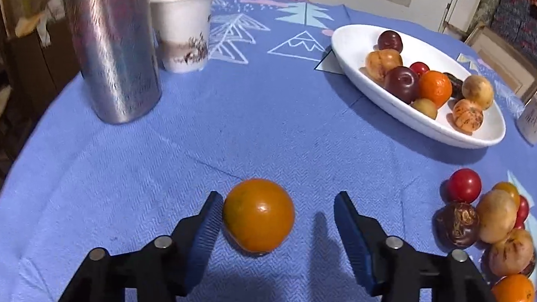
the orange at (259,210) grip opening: 3 cm
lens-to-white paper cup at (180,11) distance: 18 cm
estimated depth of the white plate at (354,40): 29 cm
